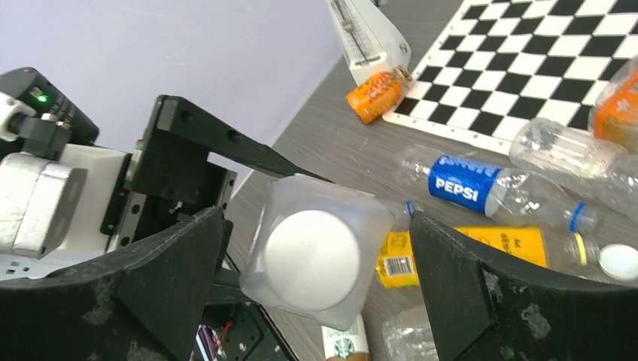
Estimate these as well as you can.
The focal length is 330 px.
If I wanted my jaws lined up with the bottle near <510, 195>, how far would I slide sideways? right by 20.6 cm
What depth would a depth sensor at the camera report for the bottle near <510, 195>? 34.6 cm
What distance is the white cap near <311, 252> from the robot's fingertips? 2.3 cm
